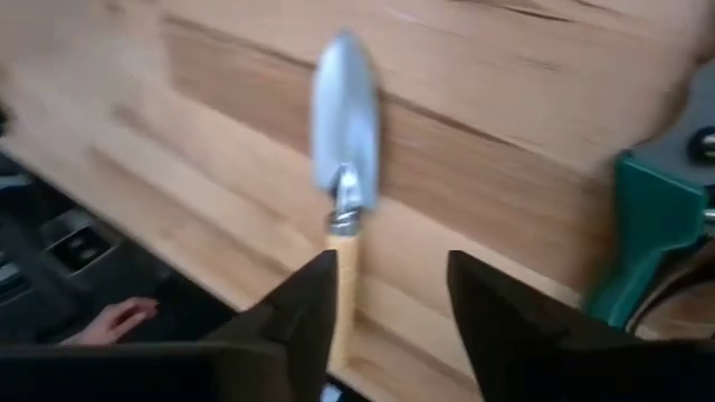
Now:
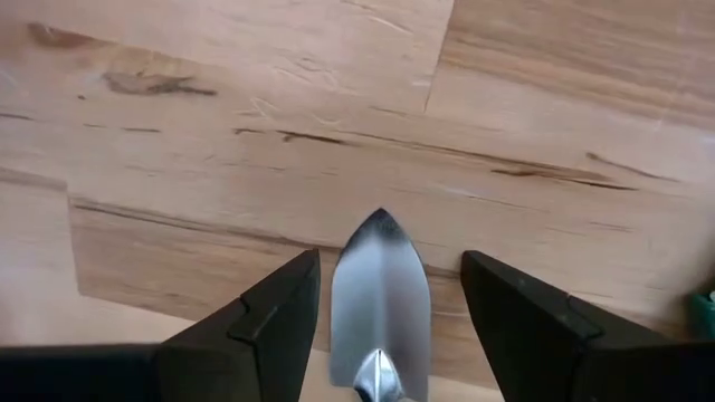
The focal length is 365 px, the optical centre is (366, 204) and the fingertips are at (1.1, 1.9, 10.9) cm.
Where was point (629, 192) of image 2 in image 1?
[562, 24]
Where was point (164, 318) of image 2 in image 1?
[220, 117]
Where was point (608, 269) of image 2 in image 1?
[538, 113]
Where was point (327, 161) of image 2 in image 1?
out of view
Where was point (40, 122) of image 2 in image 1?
out of view
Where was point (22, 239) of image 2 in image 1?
[143, 43]
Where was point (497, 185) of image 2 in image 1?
[437, 12]
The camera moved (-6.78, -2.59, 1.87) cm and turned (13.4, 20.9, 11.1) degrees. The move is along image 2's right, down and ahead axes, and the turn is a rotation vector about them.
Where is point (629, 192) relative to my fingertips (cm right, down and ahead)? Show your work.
In image 1: (562, 24)
Lens distortion: small
Corrected for the turn = (562, 24) rotated by (-13.4, -20.9, -11.1) degrees = (381, 116)
Disparity in x = 381 - 629 = -248 px
Pixels from centre = 381 - 366 = 15 px
Depth = (focal length · move right - pixels from centre · move ahead) / disparity = (365 · (-6.78) - 15 · 1.87) / (-248) = (-2474.7 - 28.05) / (-248) = -2502.75 / (-248) = 10.1 cm
Right of the camera = (x - centre x) · depth / focal length = (629 - 366) · 10.1 / 365 = 7.3 cm
Down from the camera = (y - centre y) · depth / focal length = (192 - 204) · 10.1 / 365 = -0.3 cm
From the fingertips = (right, down, depth) - fingertips = (7.3, -0.3, 10.1) - (1.1, 1.9, 10.9) = (6.2, -2.2, -0.8) cm
Between the fingers? no
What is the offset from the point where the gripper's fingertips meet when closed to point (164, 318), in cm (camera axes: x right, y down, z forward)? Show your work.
In image 1: (220, 117)
Lens distortion: small
Corrected for the turn = (220, 117) rotated by (-13.4, -20.9, -11.1) degrees = (25, 245)
Disparity in x = 25 - 164 = -139 px
Pixels from centre = 25 - 366 = -341 px
Depth = (focal length · move right - pixels from centre · move ahead) / disparity = (365 · (-6.78) - (-341) · 1.87) / (-139) = (-2474.7 - (-637.67)) / (-139) = -1837.03 / (-139) = 13.2 cm
Right of the camera = (x - centre x) · depth / focal length = (164 - 366) · 13.2 / 365 = -7.3 cm
Down from the camera = (y - centre y) · depth / focal length = (318 - 204) · 13.2 / 365 = 4.1 cm
From the fingertips = (right, down, depth) - fingertips = (-7.3, 4.1, 13.2) - (1.1, 1.9, 10.9) = (-8.4, 2.2, 2.3) cm
Between the fingers? no
